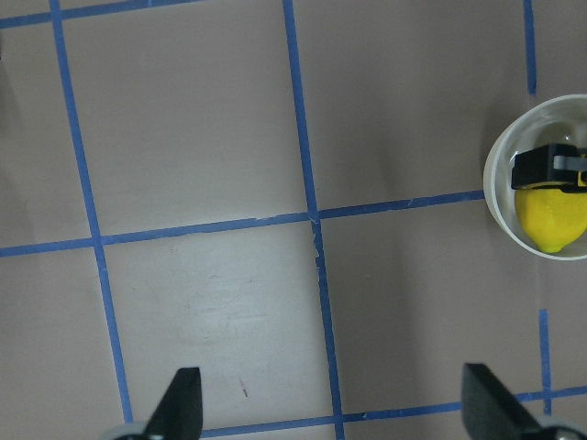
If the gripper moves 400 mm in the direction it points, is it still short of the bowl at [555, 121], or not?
No.
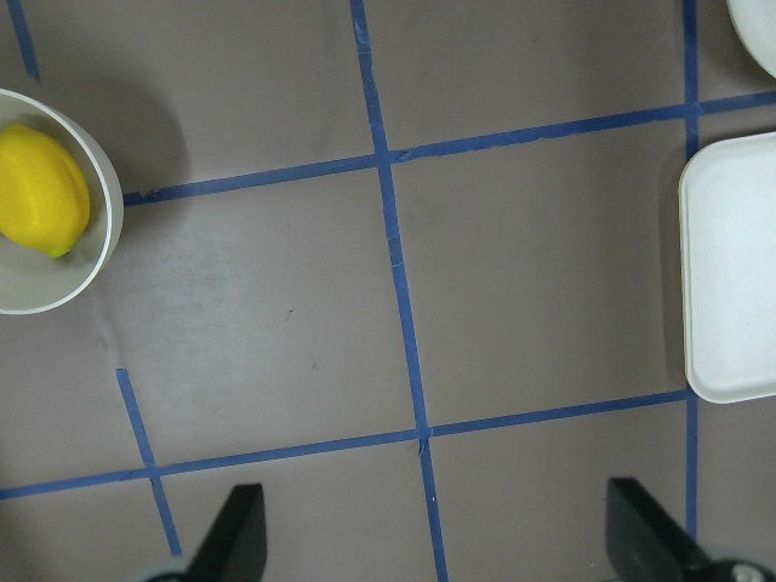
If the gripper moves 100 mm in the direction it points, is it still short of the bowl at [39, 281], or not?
Yes.
